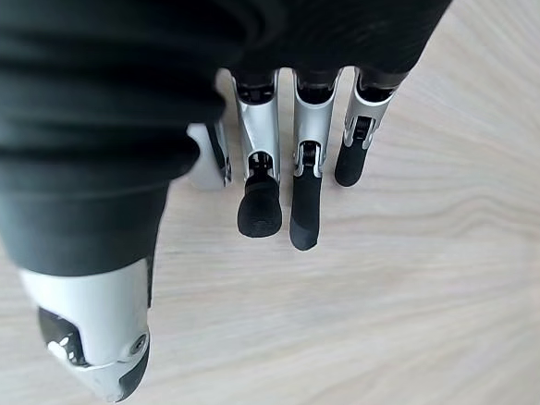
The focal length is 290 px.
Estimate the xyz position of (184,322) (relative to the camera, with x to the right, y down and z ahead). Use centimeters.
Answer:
(-4.6, 6.5, 15.1)

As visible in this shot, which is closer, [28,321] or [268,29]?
[268,29]

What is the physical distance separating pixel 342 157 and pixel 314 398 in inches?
6.84

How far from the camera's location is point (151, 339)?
141 mm

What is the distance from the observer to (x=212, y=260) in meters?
0.156

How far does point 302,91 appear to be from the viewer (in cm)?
13.3

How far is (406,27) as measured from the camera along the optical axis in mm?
68

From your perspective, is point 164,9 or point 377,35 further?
point 377,35

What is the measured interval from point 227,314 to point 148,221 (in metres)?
0.121

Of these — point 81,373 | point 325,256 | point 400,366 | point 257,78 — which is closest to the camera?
point 81,373

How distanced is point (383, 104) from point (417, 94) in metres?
0.120

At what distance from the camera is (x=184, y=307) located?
15.0 cm

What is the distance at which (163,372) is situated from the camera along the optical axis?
0.146 metres

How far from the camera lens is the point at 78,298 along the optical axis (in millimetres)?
56

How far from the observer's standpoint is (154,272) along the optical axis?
14.0cm

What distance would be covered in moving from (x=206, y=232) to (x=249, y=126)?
5.9 centimetres

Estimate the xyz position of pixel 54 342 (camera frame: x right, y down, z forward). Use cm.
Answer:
(-4.8, 3.1, 6.0)

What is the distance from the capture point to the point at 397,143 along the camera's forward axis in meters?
0.232

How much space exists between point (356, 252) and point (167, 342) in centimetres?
14.5

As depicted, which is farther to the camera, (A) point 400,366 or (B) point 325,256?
(A) point 400,366

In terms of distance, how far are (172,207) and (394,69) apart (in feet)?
0.349

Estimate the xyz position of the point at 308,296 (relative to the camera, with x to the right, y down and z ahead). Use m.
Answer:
(0.026, 0.065, 0.200)

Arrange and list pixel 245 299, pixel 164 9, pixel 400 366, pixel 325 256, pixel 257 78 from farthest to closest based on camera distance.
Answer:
pixel 400 366 > pixel 325 256 > pixel 245 299 > pixel 257 78 > pixel 164 9
